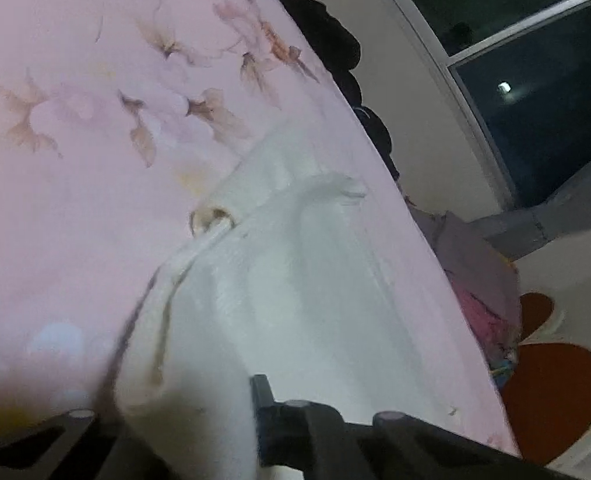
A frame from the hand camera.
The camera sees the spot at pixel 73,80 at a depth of 14 centimetres.
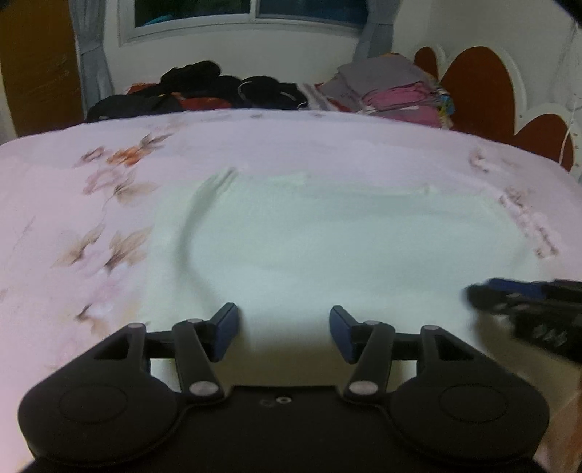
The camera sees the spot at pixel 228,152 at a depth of 30 centimetres.
